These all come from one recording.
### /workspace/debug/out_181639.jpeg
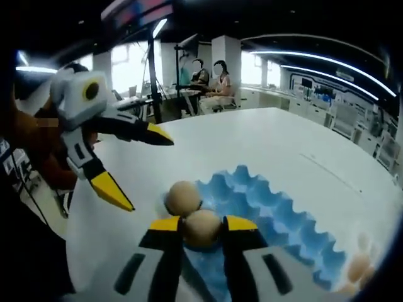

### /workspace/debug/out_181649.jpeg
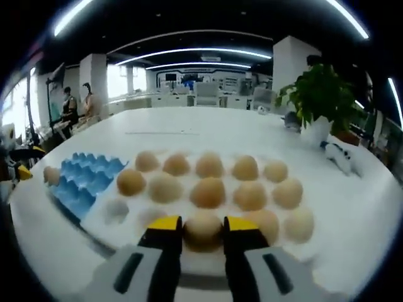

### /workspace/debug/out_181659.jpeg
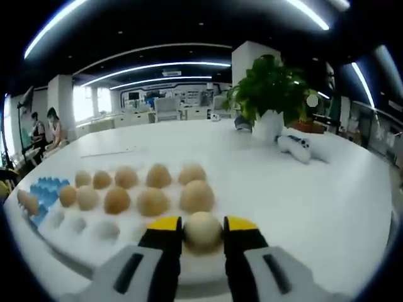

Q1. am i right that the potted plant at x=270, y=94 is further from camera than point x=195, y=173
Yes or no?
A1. Yes

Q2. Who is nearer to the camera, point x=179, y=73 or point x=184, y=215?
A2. point x=184, y=215

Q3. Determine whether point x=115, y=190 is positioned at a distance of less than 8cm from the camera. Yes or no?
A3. No

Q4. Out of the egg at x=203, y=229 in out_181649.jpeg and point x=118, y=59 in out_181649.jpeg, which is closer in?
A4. egg at x=203, y=229 in out_181649.jpeg

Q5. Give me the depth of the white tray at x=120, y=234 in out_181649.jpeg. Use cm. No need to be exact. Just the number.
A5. 10

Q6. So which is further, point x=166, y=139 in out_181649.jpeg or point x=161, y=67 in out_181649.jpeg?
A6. point x=161, y=67 in out_181649.jpeg

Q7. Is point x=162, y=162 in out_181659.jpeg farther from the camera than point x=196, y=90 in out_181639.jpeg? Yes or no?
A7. No

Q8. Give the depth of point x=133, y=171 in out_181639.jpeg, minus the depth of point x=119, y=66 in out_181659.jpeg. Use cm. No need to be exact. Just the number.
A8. -297

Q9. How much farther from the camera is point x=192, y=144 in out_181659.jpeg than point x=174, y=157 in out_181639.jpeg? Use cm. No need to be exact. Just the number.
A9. 15

